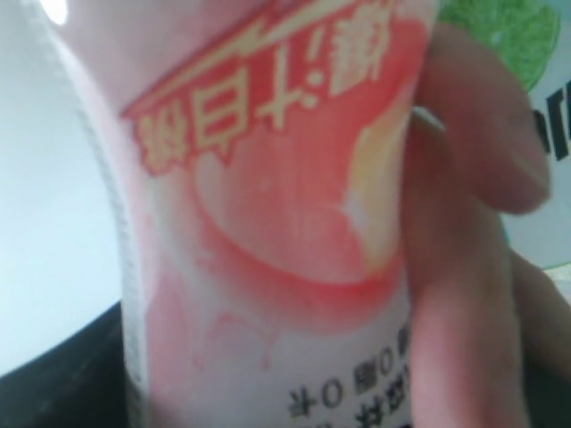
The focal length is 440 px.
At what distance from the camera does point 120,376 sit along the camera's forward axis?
0.081 metres

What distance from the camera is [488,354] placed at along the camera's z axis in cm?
8.0

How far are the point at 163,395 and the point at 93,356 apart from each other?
0.048ft

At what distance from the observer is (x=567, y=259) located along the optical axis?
0.695ft

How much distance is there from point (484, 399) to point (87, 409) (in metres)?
0.062

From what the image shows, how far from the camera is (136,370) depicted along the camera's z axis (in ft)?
0.258

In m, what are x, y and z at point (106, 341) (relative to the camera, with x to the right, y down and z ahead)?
(-0.033, 0.028, 0.083)

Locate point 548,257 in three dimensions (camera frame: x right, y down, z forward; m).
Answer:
(0.132, 0.031, 0.221)

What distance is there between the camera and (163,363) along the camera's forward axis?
74 millimetres

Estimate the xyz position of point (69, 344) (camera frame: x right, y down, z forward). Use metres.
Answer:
(-0.039, 0.028, 0.082)

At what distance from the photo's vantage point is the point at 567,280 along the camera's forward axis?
22.2 centimetres

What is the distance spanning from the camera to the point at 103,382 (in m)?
0.074

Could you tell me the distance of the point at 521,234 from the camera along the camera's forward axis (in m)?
0.226

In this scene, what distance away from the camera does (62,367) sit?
7.4cm
